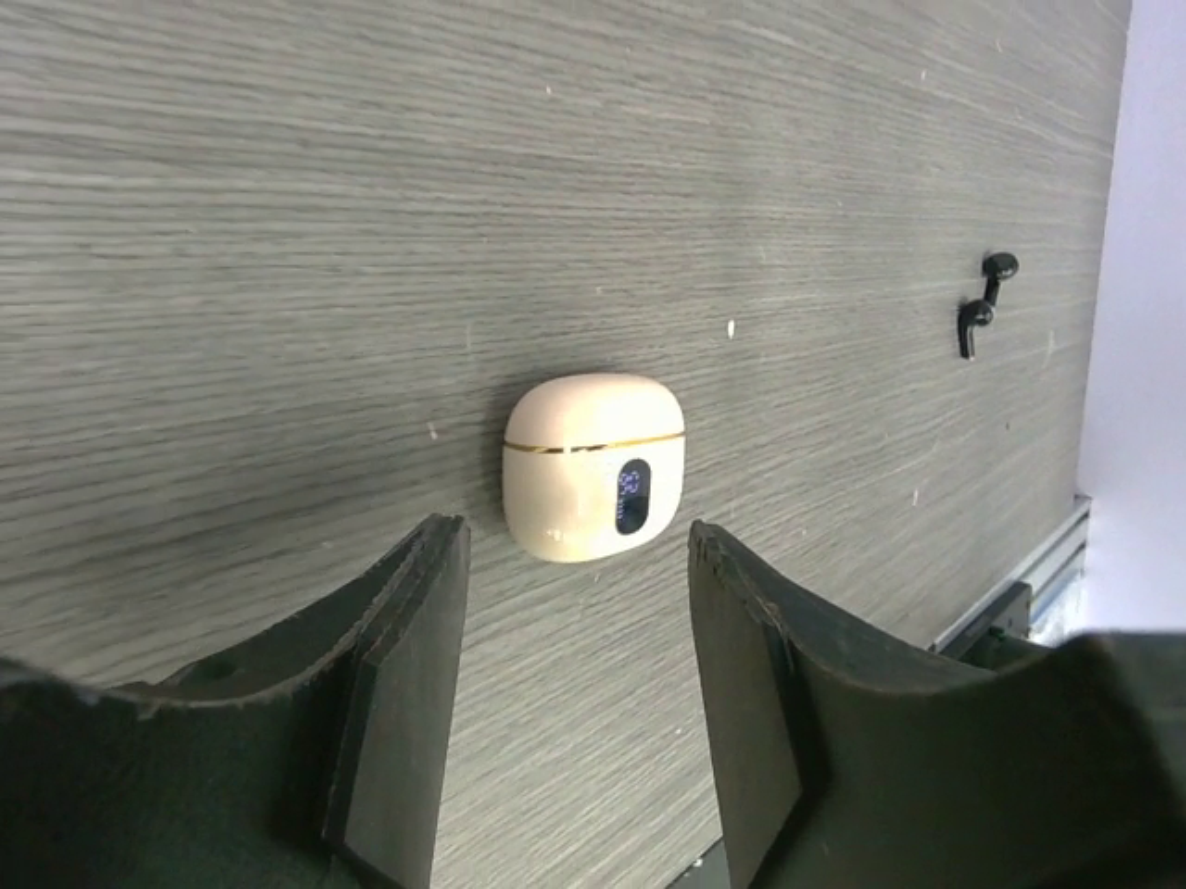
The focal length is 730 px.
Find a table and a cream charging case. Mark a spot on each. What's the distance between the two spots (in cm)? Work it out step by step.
Table: at (278, 223), depth ≈ 13.2 cm
Cream charging case: at (593, 467), depth ≈ 16.6 cm
Offset across the image ≈ 7.3 cm
Depth offset = 16.6 - 13.2 = 3.4 cm
Distance = sqrt(offset across the image^2 + depth offset^2) = sqrt(7.3^2 + 3.4^2) = 8.1 cm
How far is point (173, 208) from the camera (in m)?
0.12
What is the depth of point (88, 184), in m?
0.11
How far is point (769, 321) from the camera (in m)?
0.25
